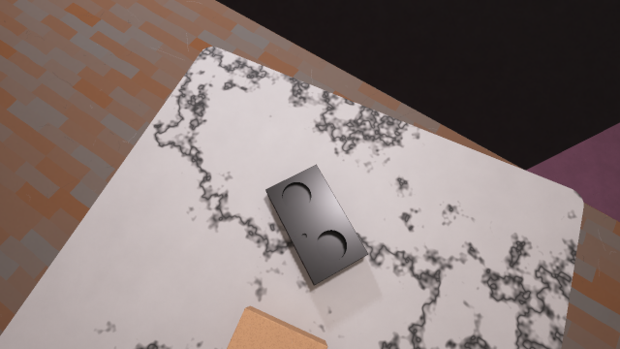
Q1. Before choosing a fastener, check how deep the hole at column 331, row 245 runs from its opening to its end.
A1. 1.1 centimeters

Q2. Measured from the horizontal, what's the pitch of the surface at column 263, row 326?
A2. 0°

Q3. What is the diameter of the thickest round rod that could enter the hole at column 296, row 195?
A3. 2.8 centimeters

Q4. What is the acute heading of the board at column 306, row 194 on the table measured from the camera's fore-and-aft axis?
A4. 32°

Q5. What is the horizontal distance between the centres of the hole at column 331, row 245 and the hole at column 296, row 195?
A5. 5.6 centimeters

